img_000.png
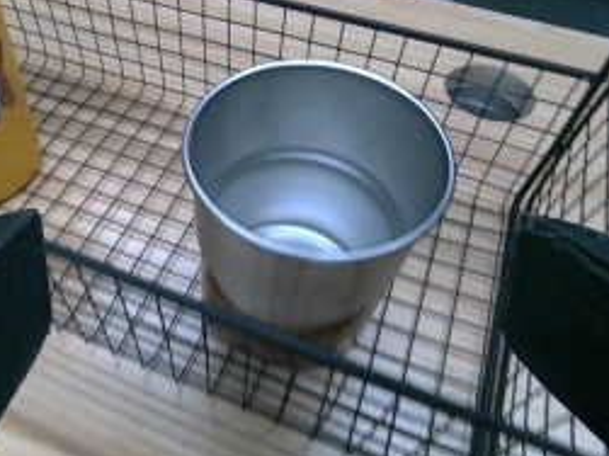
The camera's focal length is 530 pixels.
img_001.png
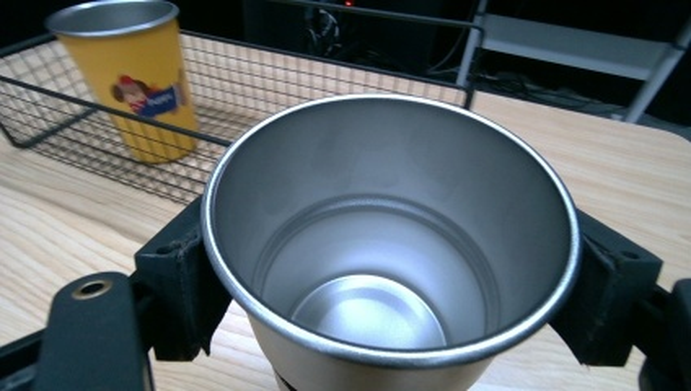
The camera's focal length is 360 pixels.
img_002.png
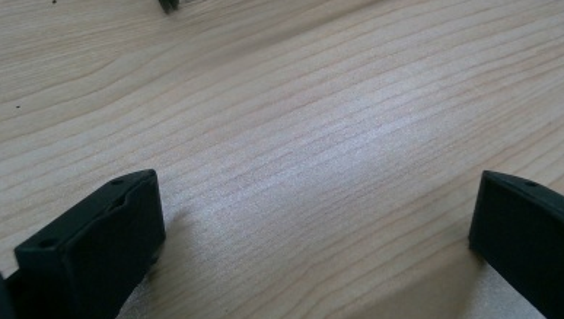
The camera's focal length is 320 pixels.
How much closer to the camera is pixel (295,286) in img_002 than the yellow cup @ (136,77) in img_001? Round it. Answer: 0.16 m
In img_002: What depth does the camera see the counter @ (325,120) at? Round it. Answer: 0.12 m
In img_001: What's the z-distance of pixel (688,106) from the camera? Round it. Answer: 1.57 m
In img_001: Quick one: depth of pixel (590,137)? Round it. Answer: 0.36 m
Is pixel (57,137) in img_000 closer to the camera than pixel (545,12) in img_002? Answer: no
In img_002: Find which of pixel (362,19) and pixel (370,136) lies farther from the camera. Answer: pixel (362,19)
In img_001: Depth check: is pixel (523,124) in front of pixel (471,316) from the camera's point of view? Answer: no
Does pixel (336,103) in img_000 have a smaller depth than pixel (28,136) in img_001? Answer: yes
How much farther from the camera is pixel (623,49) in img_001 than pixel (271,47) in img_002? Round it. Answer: 1.23 m
